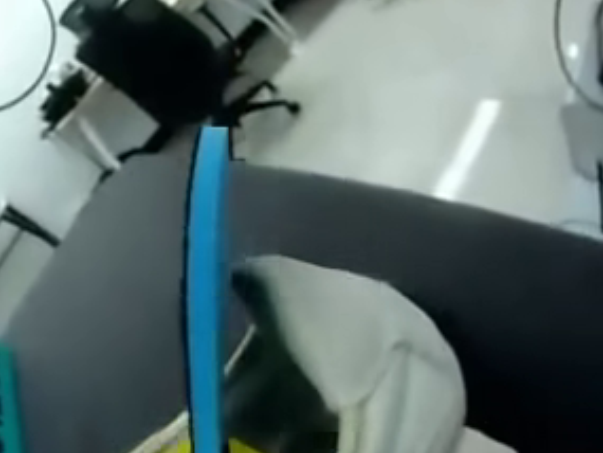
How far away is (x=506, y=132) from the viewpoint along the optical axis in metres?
1.283

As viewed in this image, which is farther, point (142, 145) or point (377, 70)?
point (142, 145)

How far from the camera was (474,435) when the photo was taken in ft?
0.491

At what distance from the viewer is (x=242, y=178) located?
425 mm

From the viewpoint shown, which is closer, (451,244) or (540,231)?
(540,231)

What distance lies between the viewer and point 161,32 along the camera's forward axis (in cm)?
167.9

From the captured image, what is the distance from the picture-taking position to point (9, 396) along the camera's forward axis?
17.18 inches

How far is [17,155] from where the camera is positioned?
2407 millimetres

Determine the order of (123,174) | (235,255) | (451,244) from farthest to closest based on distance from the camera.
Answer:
(123,174) → (235,255) → (451,244)

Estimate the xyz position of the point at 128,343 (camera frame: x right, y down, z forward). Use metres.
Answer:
(-0.152, 0.104, 0.365)

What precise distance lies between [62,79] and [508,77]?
7.336 feet

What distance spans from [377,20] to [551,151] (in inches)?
58.16

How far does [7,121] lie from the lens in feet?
7.618

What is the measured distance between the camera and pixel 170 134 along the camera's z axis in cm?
299.9

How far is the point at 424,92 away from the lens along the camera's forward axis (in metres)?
1.659

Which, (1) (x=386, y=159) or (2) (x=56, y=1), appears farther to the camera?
(2) (x=56, y=1)

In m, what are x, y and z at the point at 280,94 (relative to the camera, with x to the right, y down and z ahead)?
(-0.097, -0.732, 2.406)

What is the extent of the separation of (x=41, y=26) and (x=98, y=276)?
105.71 inches

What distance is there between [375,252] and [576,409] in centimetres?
14.9

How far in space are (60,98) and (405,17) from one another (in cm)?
190.4

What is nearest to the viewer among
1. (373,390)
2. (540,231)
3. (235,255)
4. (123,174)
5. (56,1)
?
(373,390)

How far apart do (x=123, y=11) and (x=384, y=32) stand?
127.3 centimetres

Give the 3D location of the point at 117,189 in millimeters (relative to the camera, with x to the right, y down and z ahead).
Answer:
(-286, -62, 658)
